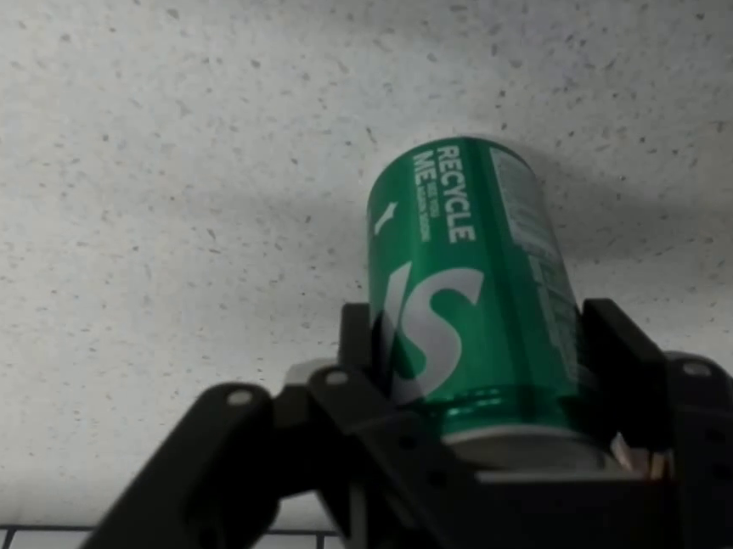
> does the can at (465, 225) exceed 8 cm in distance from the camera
Yep.
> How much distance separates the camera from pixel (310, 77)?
Depth: 17.8 cm.
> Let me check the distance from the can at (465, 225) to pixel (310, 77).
6.3 cm
